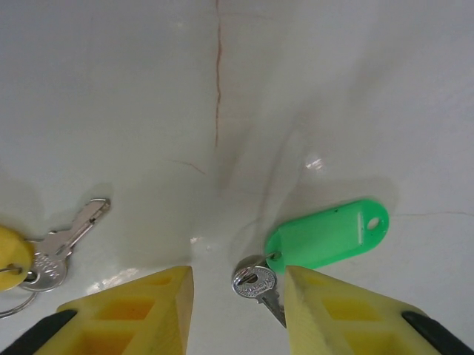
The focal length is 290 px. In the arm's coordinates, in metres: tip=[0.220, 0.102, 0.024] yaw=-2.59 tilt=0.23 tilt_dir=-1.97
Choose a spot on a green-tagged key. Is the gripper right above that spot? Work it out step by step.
Green-tagged key: at (255, 282)
Going straight down, the gripper lands at: (234, 262)
Gap right in the image: about 0.008 m
Gap up in the image: about -0.010 m
Image right, in the arm's axes = (cos(yaw), sin(yaw)) = (cos(-2.59), sin(-2.59)) = (-0.852, -0.524)
Image up, in the arm's axes = (-sin(yaw), cos(yaw)) = (0.524, -0.852)
Move = gap right * image right + gap up * image up = 0.008 * (-0.852, -0.524) + (-0.010) * (0.524, -0.852) = (-0.012, 0.004) m
New position = tip + move = (0.220, 0.102) + (-0.012, 0.004) = (0.208, 0.106) m
Length of the move = sqrt((-0.012)^2 + 0.004^2) = 0.013 m
Lined up (within 0.02 m)? 0.013 < 0.02, so yes
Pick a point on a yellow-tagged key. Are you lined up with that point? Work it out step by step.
Yellow-tagged key: at (55, 252)
Going straight down, the gripper lands at: (234, 262)
Gap right in the image: about -0.056 m
Gap up in the image: about 0.012 m
Image right, in the arm's axes = (cos(yaw), sin(yaw)) = (cos(-2.59), sin(-2.59)) = (-0.852, -0.524)
Image up, in the arm's axes = (-sin(yaw), cos(yaw)) = (0.524, -0.852)
Move = gap right * image right + gap up * image up = -0.056 * (-0.852, -0.524) + 0.012 * (0.524, -0.852) = (0.054, 0.019) m
New position = tip + move = (0.220, 0.102) + (0.054, 0.019) = (0.274, 0.121) m
Length of the move = sqrt(0.054^2 + 0.019^2) = 0.057 m
Lined up (within 0.02 m)? 0.057 >= 0.02, so no
